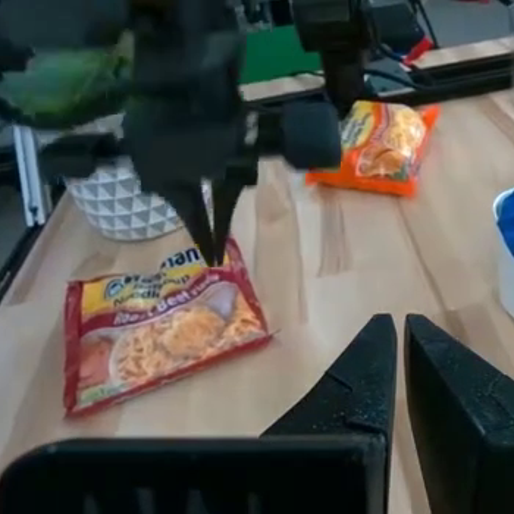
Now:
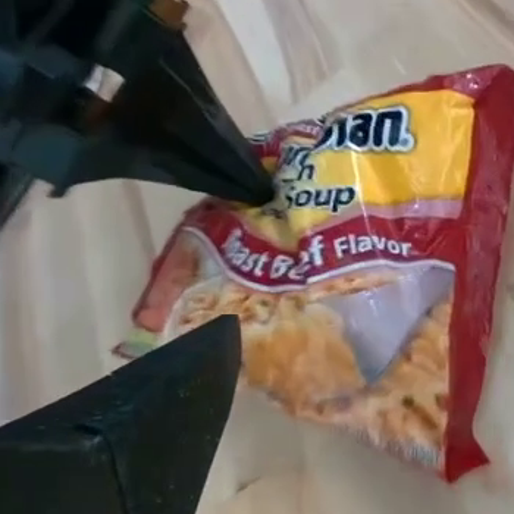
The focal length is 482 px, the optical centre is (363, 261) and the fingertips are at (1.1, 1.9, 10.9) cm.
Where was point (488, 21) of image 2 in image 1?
[427, 283]
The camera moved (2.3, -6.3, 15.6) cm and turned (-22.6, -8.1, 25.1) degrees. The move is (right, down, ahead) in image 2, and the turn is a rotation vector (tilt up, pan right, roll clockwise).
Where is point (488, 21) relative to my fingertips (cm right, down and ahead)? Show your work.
Match in image 1: (427, 283)
Lens distortion: small, but the parallax is too slight for a reliable depth
Estimated depth ≈ 19.1 cm
Right of the camera = (x − centre x) × depth / focal length = (488 − 363) × 19.1 / 482 = 5.0 cm
Down from the camera = (y − centre y) × depth / focal length = (21 − 261) × 19.1 / 482 = -9.5 cm
From the fingertips = (right, down, depth) − fingertips = (5.0, -9.5, 19.1) − (1.1, 1.9, 10.9) = (3.9, -11.4, 8.2) cm
Would the fingertips close on that exact spot? no
